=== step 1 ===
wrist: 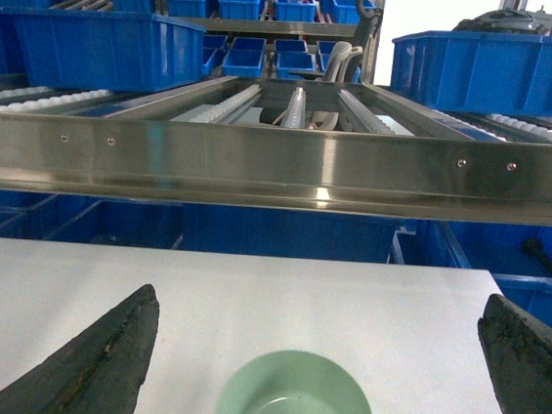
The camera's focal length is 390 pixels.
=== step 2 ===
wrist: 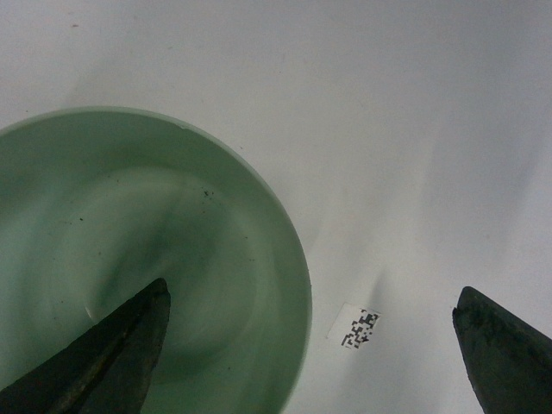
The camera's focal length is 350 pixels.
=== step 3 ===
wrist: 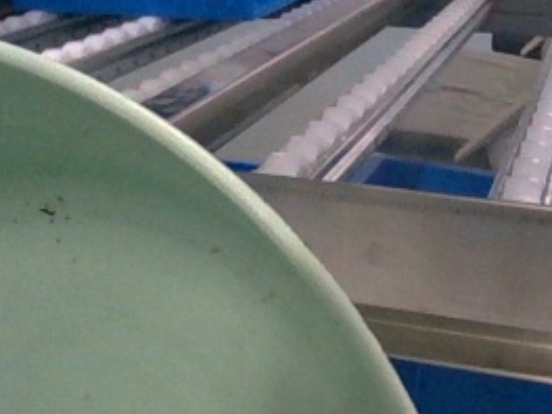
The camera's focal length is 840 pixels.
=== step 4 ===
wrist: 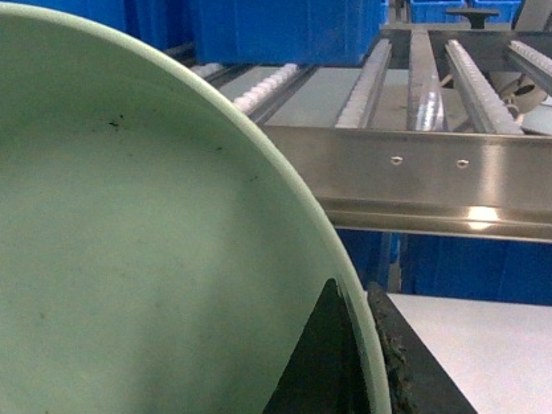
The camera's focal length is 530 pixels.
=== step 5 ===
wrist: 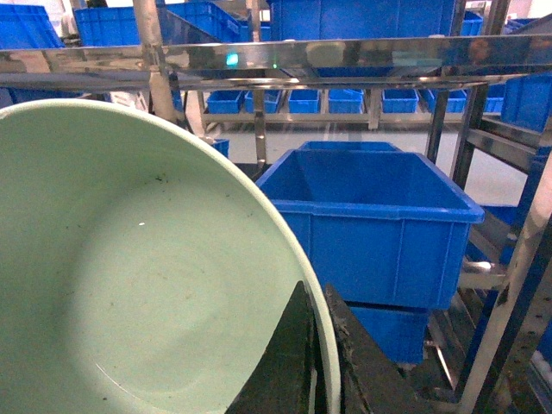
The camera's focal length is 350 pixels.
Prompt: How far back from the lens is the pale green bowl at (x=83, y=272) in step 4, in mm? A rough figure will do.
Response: 127 millimeters

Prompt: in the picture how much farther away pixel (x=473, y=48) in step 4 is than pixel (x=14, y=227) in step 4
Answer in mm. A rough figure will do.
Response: 1082 millimeters

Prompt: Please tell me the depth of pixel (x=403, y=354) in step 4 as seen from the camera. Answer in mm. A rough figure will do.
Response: 76 millimeters

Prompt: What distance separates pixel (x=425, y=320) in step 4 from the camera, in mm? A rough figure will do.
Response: 534 millimeters

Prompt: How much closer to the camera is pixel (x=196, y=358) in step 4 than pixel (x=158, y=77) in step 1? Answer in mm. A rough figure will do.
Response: 816 millimeters

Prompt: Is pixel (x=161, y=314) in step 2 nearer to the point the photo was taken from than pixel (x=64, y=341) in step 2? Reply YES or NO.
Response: YES

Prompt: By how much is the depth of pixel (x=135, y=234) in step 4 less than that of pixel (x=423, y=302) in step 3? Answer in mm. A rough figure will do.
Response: 330 millimeters

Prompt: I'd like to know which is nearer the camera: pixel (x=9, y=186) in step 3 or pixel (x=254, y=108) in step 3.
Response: pixel (x=9, y=186) in step 3

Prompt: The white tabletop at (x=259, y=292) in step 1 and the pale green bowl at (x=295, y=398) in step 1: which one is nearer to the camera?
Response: the pale green bowl

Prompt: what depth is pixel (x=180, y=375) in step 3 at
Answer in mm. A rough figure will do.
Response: 113 millimeters

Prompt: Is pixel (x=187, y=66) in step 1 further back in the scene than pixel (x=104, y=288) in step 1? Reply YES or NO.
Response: YES

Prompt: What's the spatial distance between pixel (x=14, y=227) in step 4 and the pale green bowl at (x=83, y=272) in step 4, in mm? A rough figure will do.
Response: 19 millimeters

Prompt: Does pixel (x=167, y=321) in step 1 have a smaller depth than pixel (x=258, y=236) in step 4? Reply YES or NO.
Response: NO

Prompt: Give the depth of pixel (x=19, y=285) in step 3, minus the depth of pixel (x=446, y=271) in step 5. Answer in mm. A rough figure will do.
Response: -399 millimeters

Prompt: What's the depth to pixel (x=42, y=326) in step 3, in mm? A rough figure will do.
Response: 119 millimeters

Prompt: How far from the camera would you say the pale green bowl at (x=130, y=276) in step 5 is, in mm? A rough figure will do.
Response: 120 millimeters

